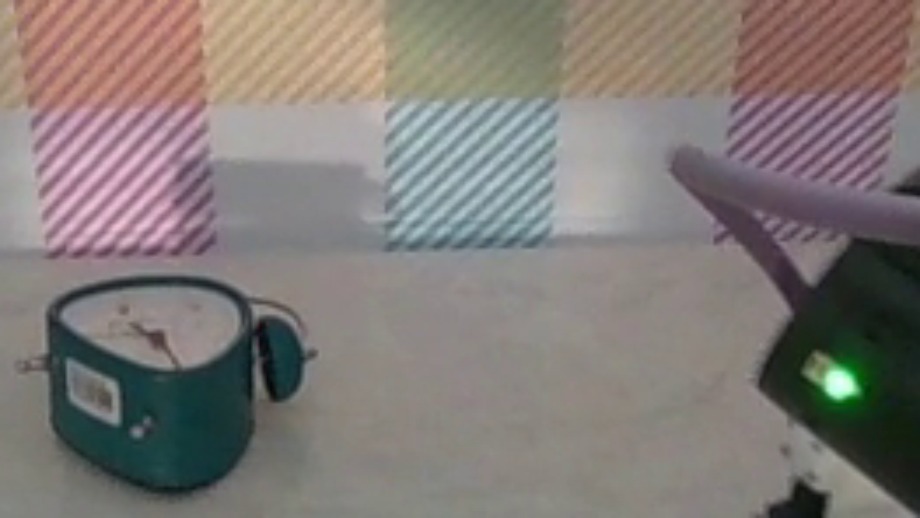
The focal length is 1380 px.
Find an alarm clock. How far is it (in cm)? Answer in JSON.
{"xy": [155, 362], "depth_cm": 53.8}
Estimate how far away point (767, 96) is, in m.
0.69
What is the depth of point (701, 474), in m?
0.56
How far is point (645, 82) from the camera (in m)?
0.69
